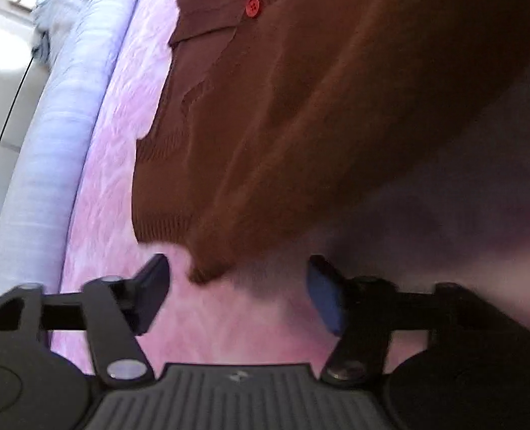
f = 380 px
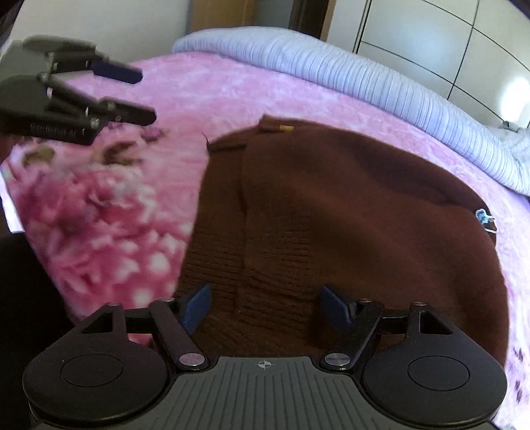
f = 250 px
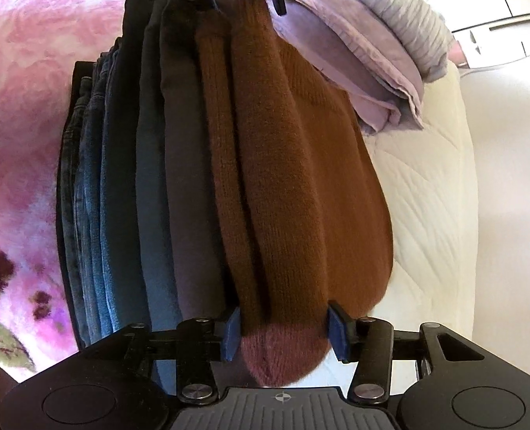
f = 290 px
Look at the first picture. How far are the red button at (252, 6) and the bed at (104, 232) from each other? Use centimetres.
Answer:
32.3 cm or so.
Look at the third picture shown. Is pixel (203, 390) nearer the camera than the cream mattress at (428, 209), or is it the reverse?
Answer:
Pixel (203, 390) is in front.
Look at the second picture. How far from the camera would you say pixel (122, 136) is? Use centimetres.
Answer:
It's roughly 27.2 cm from the lens.
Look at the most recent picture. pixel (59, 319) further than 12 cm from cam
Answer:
Yes.
